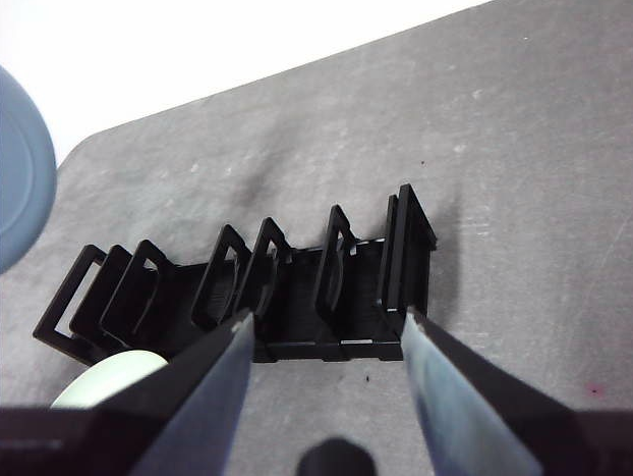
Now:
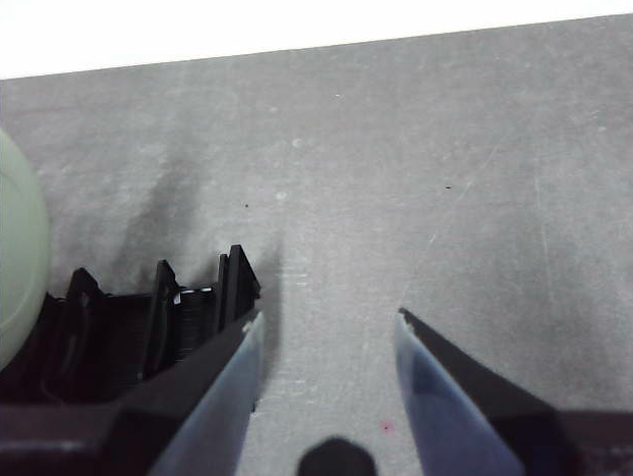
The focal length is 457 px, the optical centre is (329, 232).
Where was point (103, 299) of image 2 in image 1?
[289, 251]
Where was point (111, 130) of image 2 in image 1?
[301, 115]
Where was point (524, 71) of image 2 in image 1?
out of view
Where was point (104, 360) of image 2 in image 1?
[289, 304]
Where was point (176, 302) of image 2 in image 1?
[352, 253]
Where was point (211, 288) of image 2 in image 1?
[384, 239]
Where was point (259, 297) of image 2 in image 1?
[435, 248]
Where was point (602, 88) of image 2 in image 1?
out of view
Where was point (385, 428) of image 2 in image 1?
[593, 391]
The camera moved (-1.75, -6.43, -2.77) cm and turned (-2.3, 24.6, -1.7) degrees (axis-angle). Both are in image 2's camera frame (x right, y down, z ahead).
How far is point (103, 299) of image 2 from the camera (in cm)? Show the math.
Same point in image 1: (289, 251)
Lens distortion: small
Without the rotation = (289, 251) rotated by (2.3, -24.6, 1.7) degrees = (69, 229)
Disparity in y = 229 - 299 = -70 px
Pixels from centre = 229 - 232 = -3 px
Depth = (focal length * move down - pixels from centre * move ahead) / disparity = (457 * (-6.43) - (-3) * (-2.77)) / (-70) = (-2938.51 - 8.31) / (-70) = -2946.82 / (-70) = 42.1 cm
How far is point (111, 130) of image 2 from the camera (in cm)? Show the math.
Same point in image 1: (301, 115)
Lens distortion: small
Without the rotation = (301, 115) rotated by (2.3, -24.6, 1.7) degrees = (88, 74)
Disparity in y = 74 - 130 = -56 px
Pixels from centre = 74 - 232 = -158 px
Depth = (focal length * move down - pixels from centre * move ahead) / disparity = (457 * (-6.43) - (-158) * (-2.77)) / (-56) = (-2938.51 - 437.66) / (-56) = -3376.17 / (-56) = 60.3 cm
